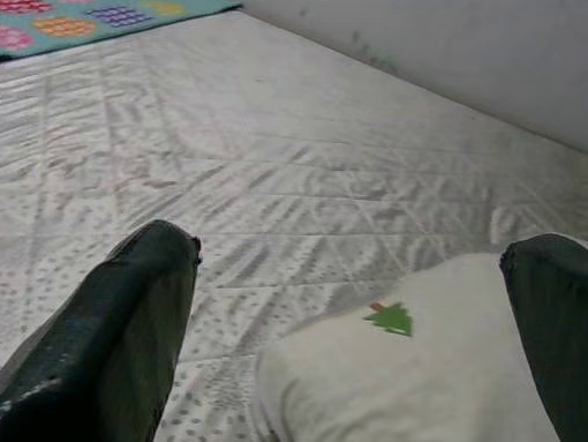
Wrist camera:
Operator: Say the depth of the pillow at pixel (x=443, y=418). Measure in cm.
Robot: 32.8
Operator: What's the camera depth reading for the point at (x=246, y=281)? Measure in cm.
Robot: 58.0
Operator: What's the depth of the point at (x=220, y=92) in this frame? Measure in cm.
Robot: 97.9
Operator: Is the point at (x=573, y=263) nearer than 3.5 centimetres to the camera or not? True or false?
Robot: False.
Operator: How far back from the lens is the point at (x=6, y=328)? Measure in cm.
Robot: 46.3
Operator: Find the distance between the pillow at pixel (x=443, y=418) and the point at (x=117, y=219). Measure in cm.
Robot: 45.9
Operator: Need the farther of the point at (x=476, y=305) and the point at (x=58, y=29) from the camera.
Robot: point at (x=58, y=29)
